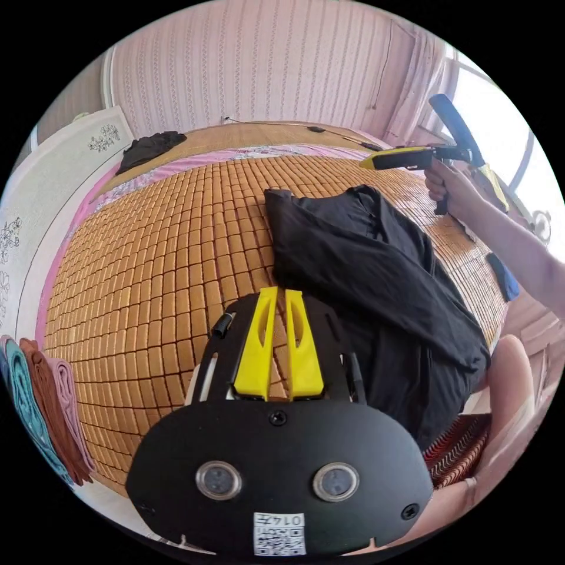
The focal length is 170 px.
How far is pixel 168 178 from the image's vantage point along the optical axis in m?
0.40

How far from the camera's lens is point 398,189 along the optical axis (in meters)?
0.46

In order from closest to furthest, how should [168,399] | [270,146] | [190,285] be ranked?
1. [168,399]
2. [190,285]
3. [270,146]

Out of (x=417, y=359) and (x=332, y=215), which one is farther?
(x=332, y=215)

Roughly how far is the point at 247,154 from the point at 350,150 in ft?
1.75

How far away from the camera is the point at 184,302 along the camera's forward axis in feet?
0.68

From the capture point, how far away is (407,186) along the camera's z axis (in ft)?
1.63

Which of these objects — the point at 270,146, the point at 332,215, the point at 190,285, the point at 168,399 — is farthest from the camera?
the point at 270,146

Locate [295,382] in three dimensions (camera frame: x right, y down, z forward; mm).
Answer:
(5, 39, 62)

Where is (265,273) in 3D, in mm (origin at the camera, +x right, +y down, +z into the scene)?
(-27, -22, 238)

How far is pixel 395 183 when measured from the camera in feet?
1.60

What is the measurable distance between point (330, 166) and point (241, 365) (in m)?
0.62

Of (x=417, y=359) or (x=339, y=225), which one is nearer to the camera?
(x=417, y=359)

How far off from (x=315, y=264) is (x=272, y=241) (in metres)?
0.08

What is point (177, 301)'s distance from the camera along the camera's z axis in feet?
0.68

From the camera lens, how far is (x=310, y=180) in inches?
15.60

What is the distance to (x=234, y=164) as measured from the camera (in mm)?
430

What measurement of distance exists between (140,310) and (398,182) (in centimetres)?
88.9

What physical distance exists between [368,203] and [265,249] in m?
0.30

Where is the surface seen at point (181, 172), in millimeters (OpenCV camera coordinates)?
(-344, -389, 410)

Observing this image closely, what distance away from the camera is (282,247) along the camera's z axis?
0.823ft

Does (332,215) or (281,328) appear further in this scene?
(332,215)

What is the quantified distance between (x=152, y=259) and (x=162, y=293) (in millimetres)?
81
